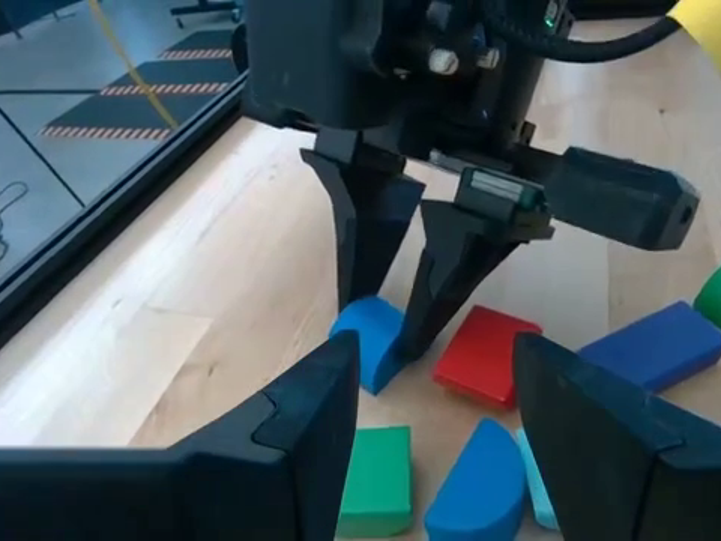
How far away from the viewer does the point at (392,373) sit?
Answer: 205 mm
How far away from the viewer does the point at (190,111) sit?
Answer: 2699 mm
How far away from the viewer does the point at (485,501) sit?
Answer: 137 mm
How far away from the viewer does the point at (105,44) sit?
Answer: 4062 mm
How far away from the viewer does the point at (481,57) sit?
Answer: 149 mm
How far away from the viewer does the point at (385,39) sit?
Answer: 118 mm
